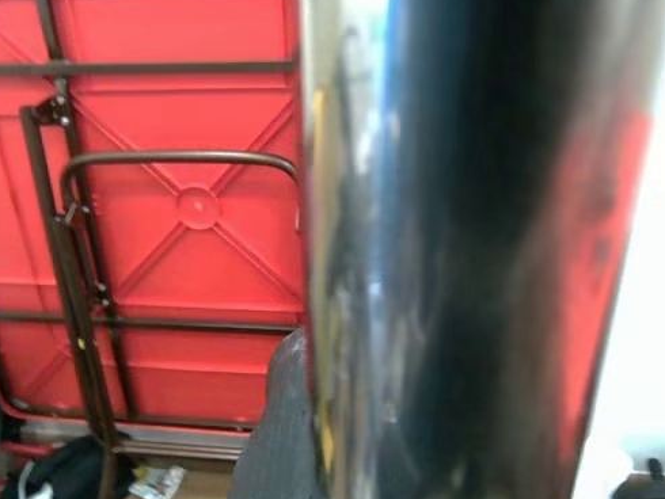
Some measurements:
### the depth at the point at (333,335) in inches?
3

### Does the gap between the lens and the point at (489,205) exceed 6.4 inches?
No

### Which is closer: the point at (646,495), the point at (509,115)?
point at (509,115)

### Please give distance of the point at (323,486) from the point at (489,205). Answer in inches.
2

